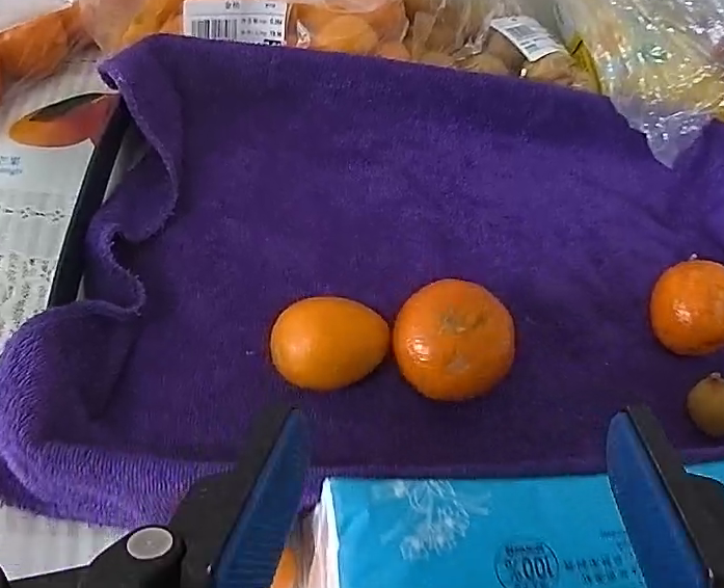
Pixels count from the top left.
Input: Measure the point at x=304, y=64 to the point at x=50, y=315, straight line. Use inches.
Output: approximately 6.7 in
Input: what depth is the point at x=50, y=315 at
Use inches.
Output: approximately 7.3 in
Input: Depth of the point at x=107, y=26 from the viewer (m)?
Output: approximately 0.292 m
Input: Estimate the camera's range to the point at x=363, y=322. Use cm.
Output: approximately 21.4 cm
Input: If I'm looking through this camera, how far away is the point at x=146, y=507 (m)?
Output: approximately 0.167 m
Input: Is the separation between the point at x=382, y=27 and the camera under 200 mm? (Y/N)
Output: N
